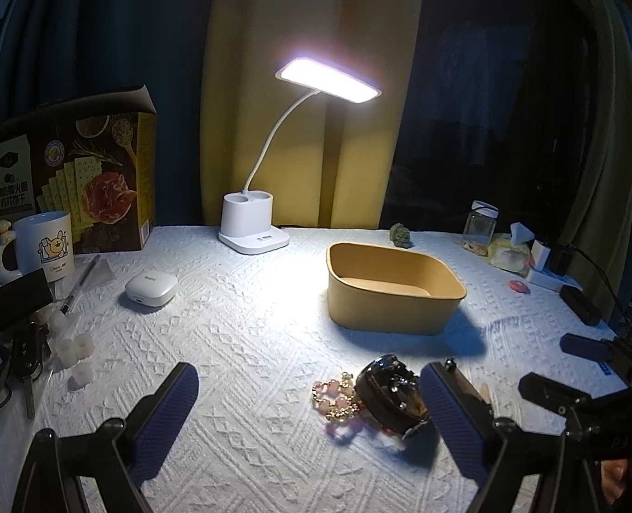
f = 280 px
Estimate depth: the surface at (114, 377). 7.0 inches
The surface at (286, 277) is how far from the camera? 14.8 inches
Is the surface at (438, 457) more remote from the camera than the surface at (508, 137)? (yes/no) No
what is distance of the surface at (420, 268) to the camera 14.7 inches
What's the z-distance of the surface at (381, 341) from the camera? 11.2 inches
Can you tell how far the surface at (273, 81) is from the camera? 15.9 inches
